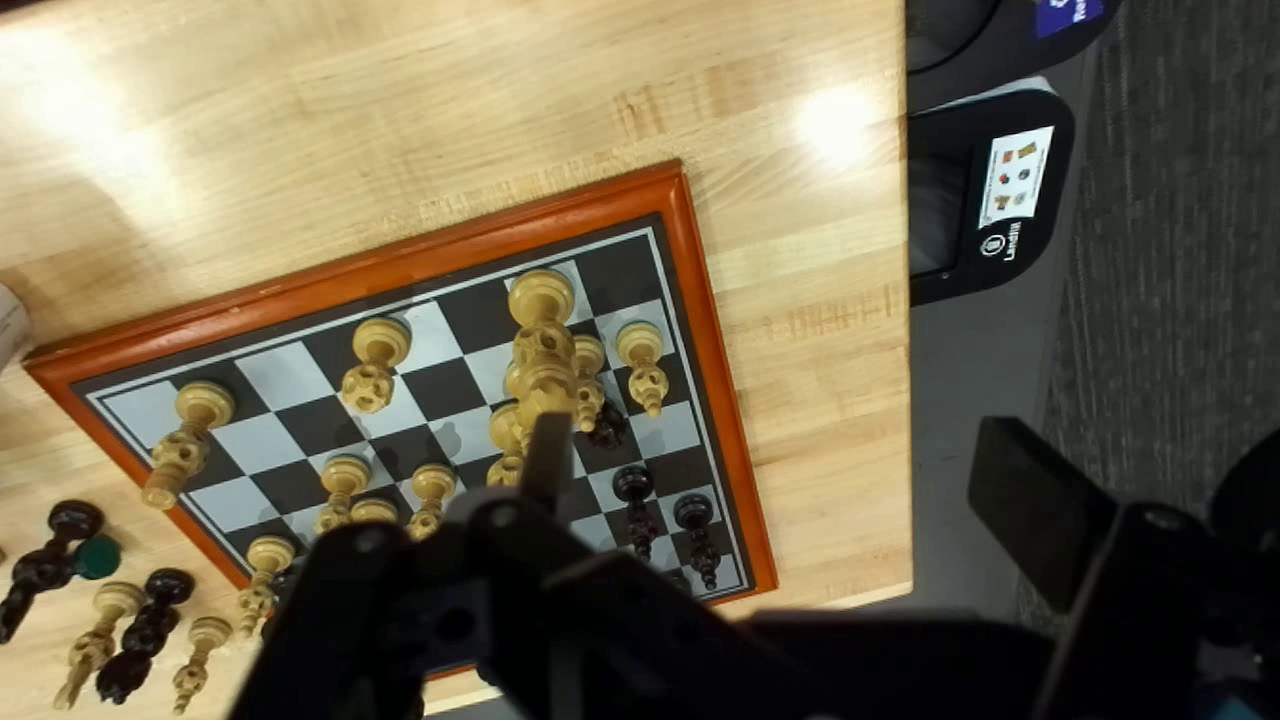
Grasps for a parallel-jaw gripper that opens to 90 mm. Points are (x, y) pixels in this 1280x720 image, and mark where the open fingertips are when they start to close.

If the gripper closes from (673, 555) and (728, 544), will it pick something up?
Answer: Yes

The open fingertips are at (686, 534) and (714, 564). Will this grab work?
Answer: No

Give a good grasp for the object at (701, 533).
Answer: [[670, 537], [724, 526]]

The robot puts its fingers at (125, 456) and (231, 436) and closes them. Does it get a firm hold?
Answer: Yes

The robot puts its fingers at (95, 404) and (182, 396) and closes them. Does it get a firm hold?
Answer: No

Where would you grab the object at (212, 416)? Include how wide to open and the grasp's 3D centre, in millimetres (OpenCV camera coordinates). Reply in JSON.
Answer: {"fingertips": [[139, 448], [222, 443]], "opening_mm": 42, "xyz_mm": [-245, 46, 390]}

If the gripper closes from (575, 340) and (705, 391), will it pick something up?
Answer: No

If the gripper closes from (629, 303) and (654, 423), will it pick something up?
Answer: Yes

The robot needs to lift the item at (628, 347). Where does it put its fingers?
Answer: [[609, 312], [673, 416]]

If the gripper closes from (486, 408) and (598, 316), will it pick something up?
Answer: Yes

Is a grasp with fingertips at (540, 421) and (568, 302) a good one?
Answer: Yes

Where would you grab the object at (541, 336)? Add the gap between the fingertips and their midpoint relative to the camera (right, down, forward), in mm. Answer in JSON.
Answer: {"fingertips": [[491, 369], [599, 347]], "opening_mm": 62, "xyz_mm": [-53, -1, 409]}

